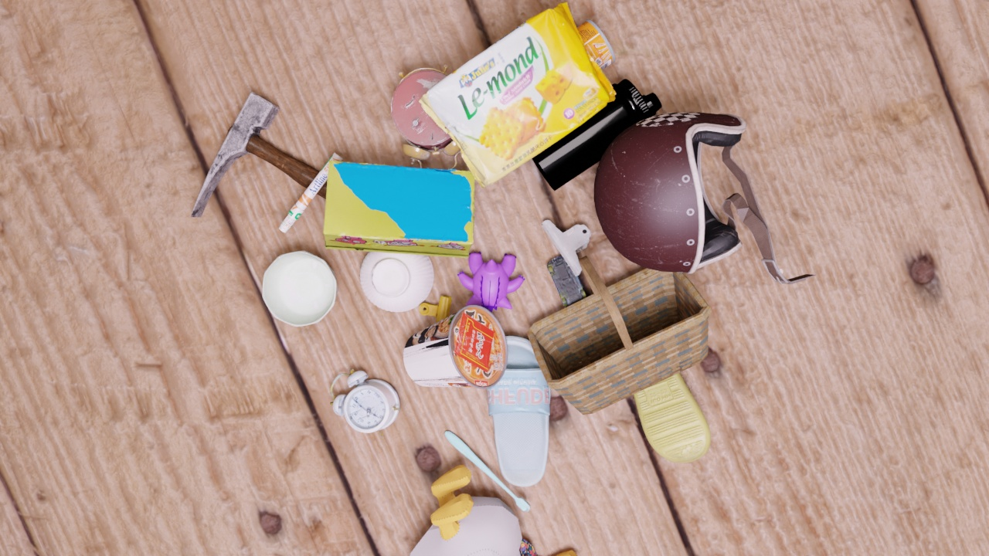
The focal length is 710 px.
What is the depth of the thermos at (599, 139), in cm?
106.2
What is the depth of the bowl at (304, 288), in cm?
111.4
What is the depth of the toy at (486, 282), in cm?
110.1
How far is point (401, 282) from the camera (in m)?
1.074
